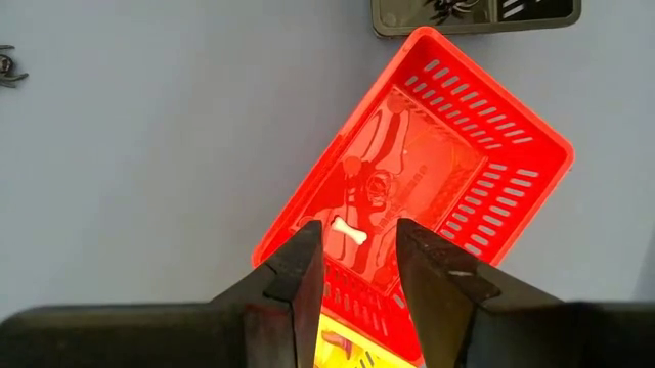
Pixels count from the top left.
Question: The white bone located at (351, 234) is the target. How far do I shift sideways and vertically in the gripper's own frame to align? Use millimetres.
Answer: right: 7 millimetres and down: 56 millimetres

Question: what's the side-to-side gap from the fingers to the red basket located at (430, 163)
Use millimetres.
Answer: right: 62 millimetres

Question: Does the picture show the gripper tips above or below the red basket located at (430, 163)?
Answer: below

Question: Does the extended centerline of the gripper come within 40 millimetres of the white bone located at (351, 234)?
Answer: no

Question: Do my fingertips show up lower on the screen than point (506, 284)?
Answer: no

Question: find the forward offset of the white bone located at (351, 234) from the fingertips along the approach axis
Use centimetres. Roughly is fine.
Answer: roughly 10 centimetres

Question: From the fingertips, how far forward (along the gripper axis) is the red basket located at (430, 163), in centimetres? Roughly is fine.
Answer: roughly 12 centimetres

